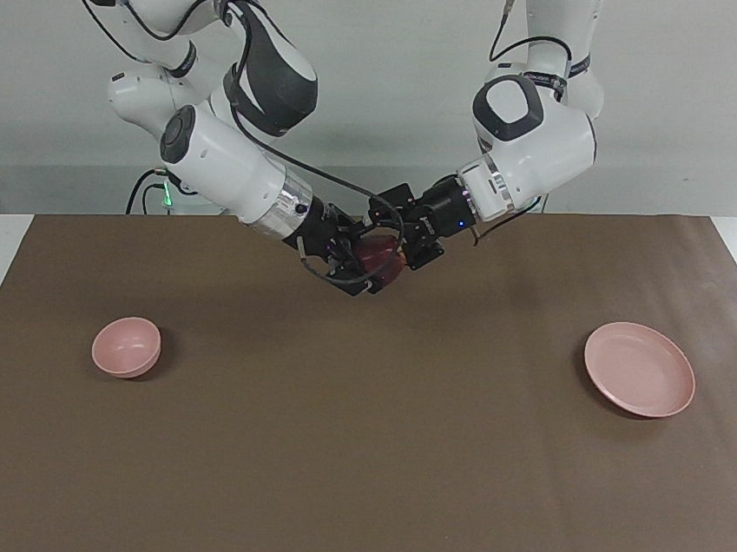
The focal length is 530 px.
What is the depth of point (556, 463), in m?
0.897
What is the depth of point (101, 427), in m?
0.924
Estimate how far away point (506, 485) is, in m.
0.877
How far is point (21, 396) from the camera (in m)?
0.958
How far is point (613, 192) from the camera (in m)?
2.041
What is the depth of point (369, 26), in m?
1.525
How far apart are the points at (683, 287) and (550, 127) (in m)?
0.666
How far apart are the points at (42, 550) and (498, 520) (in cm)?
70.3
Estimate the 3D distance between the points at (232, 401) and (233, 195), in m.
0.462
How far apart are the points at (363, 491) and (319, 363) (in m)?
0.253
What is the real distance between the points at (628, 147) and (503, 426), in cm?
141.6
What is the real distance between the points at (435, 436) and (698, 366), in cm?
52.9
